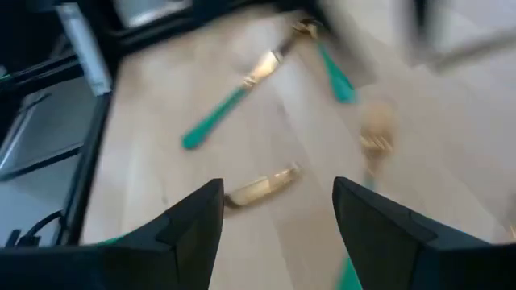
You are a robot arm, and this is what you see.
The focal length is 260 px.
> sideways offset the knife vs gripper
left: 0.7 centimetres
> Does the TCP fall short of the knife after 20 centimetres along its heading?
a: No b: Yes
a
